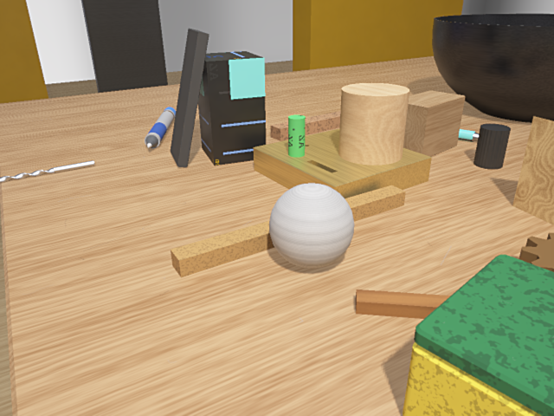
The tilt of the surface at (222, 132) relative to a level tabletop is 90°.
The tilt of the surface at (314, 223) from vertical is 30°.
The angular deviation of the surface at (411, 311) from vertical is 0°.
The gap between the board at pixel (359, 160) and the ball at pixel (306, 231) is 3.8 cm.
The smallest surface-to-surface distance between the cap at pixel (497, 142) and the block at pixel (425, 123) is 3.0 cm.
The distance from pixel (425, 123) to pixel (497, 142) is 5.5 cm.
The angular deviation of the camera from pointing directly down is 64°.
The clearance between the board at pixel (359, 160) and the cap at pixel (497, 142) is 5.6 cm.
